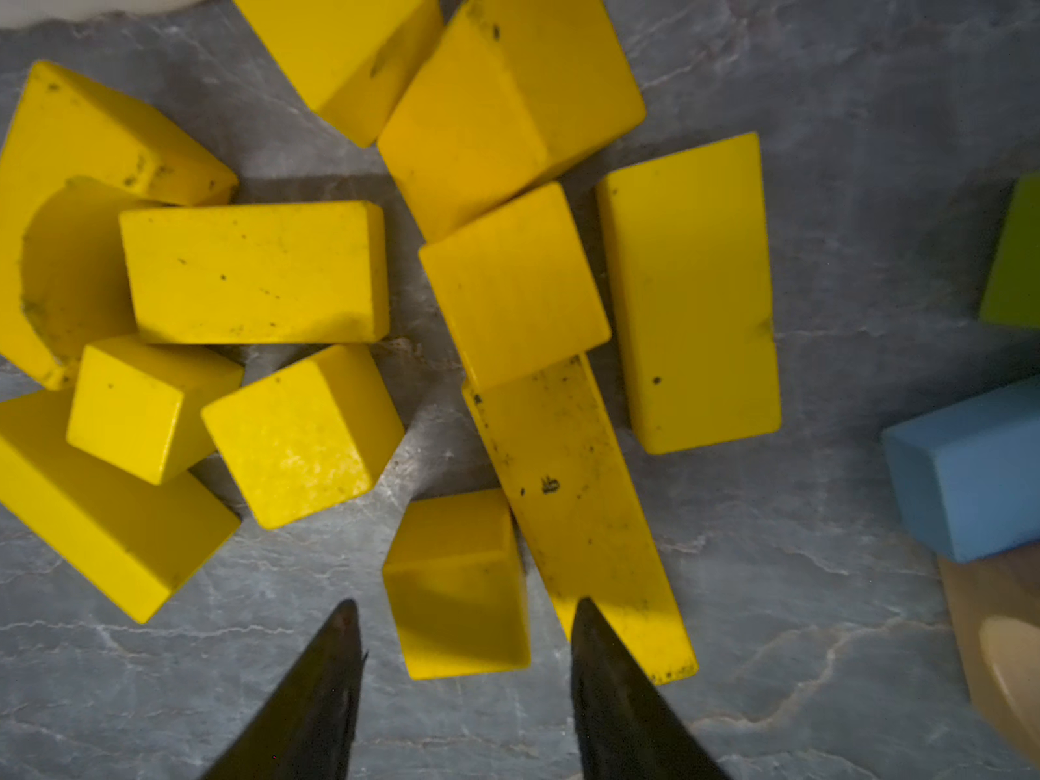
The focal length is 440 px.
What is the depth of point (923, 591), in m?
0.120
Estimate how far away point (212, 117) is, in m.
0.110
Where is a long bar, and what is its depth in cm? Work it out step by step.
Position in the image: (578, 500)
Opposite edges: (528, 547), (640, 505)
Size in pixels = sqrt((640 - 528)^2 + (547 - 505)^2) = 120 px
Physical size: about 2.9 cm
Depth = focal length * physical size / size in pixels = 440 * 2.9 / 120 = 10.6 cm
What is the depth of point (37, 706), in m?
0.163
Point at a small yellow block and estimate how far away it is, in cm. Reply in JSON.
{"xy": [456, 585], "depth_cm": 9.9}
